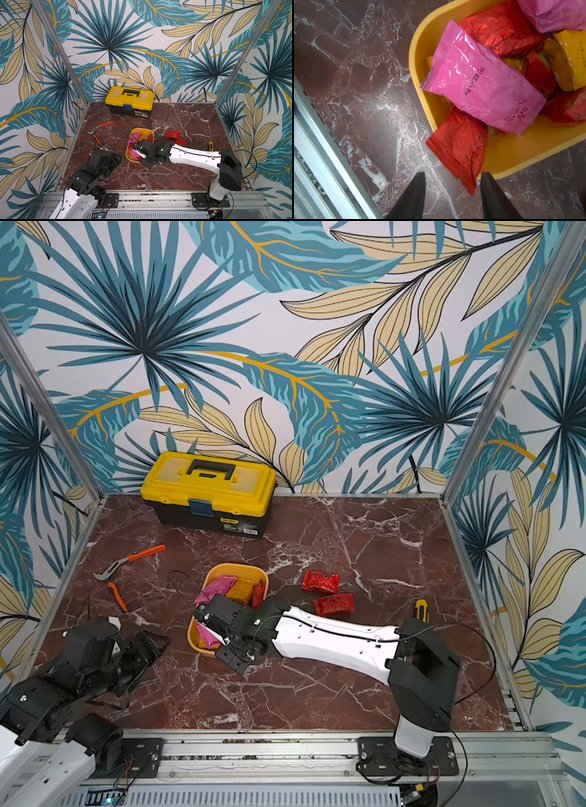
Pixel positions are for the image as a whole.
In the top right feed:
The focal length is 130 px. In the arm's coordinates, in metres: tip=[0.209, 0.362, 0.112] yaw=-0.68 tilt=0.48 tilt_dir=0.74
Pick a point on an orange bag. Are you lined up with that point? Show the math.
Orange bag: pixel (577, 59)
Spot straight below the gripper: (452, 173)
Gap right in the picture ~ 0.128 m
Gap up in the picture ~ 0.093 m
Picture right, in the arm's axes = (cos(yaw), sin(yaw)) = (cos(-0.68), sin(-0.68)) = (0.778, -0.629)
Picture up, in the arm's axes = (-sin(yaw), cos(yaw)) = (0.629, 0.778)
Move = gap right * picture right + gap up * picture up = 0.128 * (0.778, -0.629) + 0.093 * (0.629, 0.778) = (0.158, -0.008) m
New position = tip + move = (0.209, 0.362) + (0.158, -0.008) = (0.367, 0.354) m
Distance to move = sqrt(0.158**2 + (-0.008)**2) = 0.158 m
Lined up (within 0.02 m)? 0.158 >= 0.02, so no
